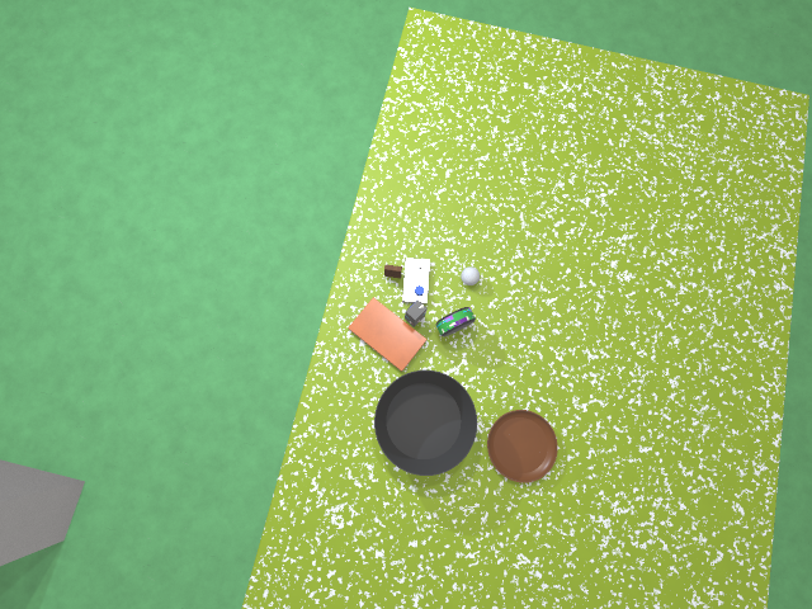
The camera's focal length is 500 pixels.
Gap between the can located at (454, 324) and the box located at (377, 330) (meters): 0.03
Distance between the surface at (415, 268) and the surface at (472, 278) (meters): 0.13
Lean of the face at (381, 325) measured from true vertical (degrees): 90
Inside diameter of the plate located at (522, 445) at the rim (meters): 0.15
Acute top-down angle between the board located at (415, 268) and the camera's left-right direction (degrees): 86
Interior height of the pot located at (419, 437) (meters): 0.09
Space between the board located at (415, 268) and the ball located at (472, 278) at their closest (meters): 0.07
